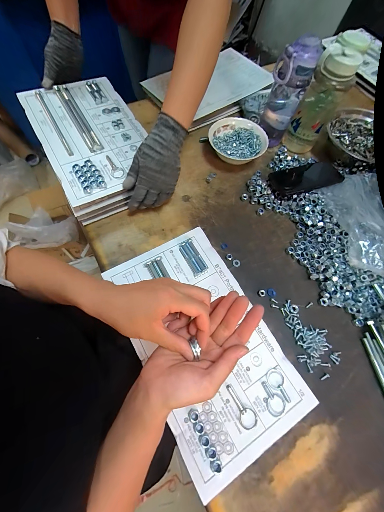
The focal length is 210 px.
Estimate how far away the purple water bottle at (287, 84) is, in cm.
49.2
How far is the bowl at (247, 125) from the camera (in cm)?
52.9
